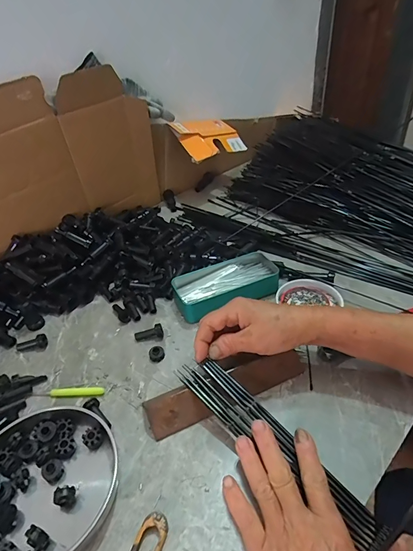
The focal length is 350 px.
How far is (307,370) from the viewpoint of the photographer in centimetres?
41.9

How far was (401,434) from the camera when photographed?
0.35 m

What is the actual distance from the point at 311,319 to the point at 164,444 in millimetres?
199

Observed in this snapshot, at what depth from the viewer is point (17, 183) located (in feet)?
1.94

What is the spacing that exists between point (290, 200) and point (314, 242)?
0.13 metres

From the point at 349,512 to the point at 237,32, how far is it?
4.442 ft

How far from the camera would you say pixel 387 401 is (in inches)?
15.10

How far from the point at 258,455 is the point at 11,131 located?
1.840 ft

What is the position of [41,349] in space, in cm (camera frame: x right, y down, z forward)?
(-22.4, 10.0, 47.7)

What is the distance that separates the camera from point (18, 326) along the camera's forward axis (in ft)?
1.69

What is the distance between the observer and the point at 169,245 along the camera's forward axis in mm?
637

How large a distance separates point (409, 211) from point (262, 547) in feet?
1.80

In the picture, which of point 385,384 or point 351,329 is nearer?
point 351,329

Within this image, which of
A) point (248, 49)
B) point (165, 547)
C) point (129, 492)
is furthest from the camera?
point (248, 49)

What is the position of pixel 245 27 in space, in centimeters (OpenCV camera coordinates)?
(12.7, -81.5, 115.2)

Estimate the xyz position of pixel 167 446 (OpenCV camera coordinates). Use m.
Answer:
(-0.040, 0.174, 0.358)

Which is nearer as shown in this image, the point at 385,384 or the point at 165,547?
the point at 165,547

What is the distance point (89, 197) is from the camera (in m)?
0.69

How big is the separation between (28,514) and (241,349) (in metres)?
0.25

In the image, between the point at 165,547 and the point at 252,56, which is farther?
the point at 252,56

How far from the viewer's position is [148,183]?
2.530 ft

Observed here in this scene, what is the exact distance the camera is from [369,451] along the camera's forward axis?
34.4 cm

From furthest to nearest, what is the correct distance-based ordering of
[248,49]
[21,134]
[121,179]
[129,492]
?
[248,49] > [121,179] > [21,134] > [129,492]
